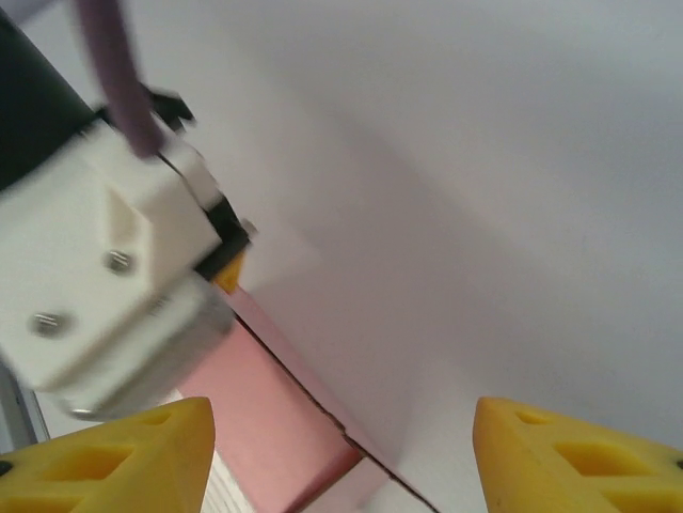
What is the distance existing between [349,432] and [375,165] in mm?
189

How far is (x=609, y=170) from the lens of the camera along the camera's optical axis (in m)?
0.270

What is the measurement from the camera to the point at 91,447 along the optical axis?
0.229 ft

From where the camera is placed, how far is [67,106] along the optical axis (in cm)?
13.8

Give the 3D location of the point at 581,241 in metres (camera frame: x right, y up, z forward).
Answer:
(0.148, 0.009, 0.257)

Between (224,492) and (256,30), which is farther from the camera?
(256,30)

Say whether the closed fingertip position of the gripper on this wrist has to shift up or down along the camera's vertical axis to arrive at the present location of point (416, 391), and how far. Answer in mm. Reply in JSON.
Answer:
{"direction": "down", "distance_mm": 44}

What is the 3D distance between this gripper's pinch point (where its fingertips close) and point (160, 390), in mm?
51

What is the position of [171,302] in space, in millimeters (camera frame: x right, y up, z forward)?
(-42, -11, 101)

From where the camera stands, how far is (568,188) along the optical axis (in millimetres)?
272

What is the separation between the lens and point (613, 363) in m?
0.226

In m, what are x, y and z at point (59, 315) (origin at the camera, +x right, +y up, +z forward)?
(-0.062, -0.013, 0.090)

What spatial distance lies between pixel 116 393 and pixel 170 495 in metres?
0.034

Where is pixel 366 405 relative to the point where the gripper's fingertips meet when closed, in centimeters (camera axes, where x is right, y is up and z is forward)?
(1.3, -5.3, 15.2)

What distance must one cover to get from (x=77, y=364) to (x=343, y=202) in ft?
0.779

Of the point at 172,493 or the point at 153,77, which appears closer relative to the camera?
the point at 172,493

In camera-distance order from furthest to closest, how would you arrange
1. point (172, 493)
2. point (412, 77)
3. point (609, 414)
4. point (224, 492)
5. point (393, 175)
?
point (412, 77) → point (393, 175) → point (224, 492) → point (609, 414) → point (172, 493)

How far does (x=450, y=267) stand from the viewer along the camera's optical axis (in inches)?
10.66

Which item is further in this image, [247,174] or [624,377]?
[247,174]

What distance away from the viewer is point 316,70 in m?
0.375

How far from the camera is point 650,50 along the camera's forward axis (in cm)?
29.8

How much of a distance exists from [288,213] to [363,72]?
0.145 meters

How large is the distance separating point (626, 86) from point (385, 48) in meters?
0.189

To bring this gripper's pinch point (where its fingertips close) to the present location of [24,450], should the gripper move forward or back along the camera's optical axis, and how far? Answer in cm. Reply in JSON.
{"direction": "back", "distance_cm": 2.6}

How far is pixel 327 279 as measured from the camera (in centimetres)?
28.9

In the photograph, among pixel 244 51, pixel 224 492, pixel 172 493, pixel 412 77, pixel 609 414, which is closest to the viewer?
pixel 172 493

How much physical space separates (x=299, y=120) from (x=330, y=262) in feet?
0.454
